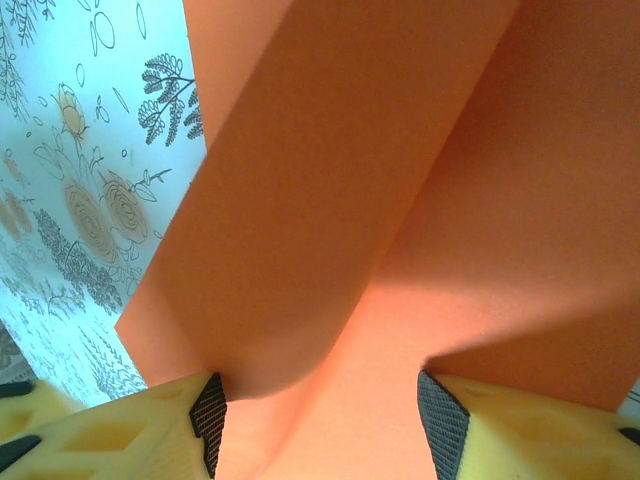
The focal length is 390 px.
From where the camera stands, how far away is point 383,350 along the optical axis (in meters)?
0.10

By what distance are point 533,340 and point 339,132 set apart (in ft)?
0.17

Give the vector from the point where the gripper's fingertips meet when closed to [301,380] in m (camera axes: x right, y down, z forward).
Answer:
(-0.007, 0.001, 0.007)

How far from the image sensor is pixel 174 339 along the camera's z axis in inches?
3.92

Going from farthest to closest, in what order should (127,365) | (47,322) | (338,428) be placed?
(47,322) > (127,365) > (338,428)

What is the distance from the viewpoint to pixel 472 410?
0.07 meters

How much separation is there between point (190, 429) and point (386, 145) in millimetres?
63

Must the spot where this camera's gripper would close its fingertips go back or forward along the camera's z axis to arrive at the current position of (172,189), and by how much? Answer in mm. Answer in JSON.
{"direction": "forward", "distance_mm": 28}

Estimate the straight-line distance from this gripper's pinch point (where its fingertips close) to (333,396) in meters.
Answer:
0.03

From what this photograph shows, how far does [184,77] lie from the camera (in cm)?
9.6

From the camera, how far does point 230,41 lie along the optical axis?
8.1 cm

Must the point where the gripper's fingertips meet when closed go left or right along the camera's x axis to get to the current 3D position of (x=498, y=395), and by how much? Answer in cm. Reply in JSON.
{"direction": "right", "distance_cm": 3.3}

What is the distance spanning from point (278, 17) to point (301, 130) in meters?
0.02

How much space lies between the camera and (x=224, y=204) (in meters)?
0.08

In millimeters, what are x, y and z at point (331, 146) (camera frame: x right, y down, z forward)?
(2, -16, 69)

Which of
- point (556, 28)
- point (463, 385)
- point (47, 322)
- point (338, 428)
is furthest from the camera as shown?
point (47, 322)

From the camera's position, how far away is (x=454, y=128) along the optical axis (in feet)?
0.20

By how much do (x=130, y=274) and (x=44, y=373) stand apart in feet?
1.55

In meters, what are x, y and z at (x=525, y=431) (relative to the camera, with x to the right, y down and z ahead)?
(0.034, 0.032, 0.064)

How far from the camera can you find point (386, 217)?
7.5 cm

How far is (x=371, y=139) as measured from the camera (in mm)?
66

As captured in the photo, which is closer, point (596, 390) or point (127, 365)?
point (596, 390)

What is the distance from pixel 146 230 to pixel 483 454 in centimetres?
12.8

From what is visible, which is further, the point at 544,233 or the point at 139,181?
the point at 139,181

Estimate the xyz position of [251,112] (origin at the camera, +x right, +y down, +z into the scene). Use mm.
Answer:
(-14, -24, 74)

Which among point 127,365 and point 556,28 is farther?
point 127,365

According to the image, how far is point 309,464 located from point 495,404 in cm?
9.9
